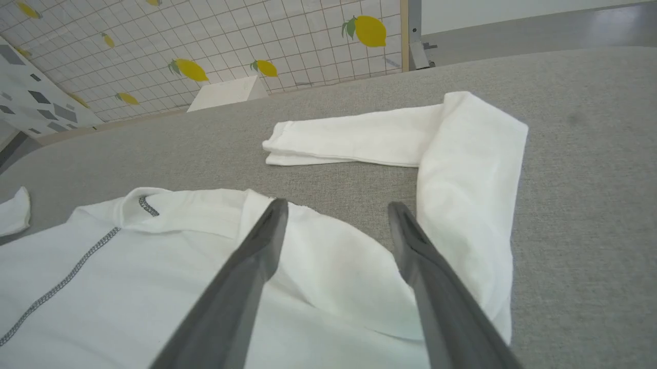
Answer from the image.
<question>the surface at <166, 74> further than 0.35 metres from cam</question>
<answer>Yes</answer>
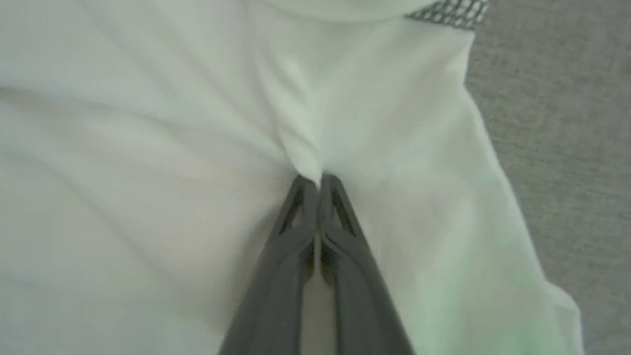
<question>the surface at <609, 96> further than 0.05 metres from cam</question>
<answer>Yes</answer>
